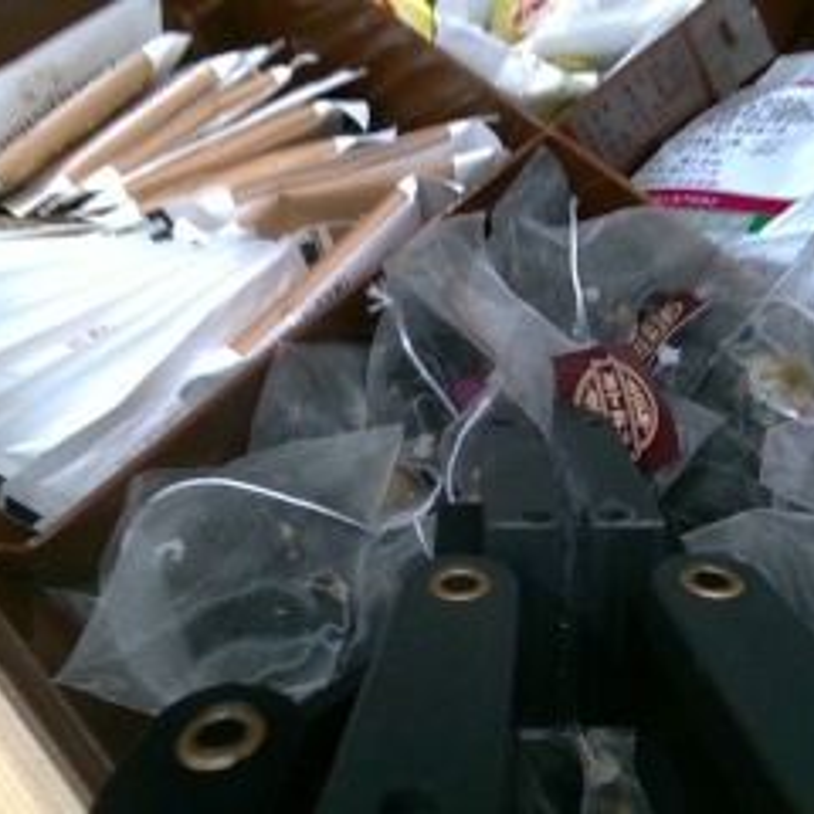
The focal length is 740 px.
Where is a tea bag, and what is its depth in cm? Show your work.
Pixel: (228, 602)
Opposite edges: (122, 532), (349, 589)
Size in pixels = √((349 - 122)² + (589 - 532)²) = 234 px
True size ≈ 3.6 cm
Depth = focal length · true size / size in pixels = 740 · 3.6 / 234 = 11.4 cm
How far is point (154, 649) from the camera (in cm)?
10.4
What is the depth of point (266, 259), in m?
0.132
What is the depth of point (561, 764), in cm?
8.0
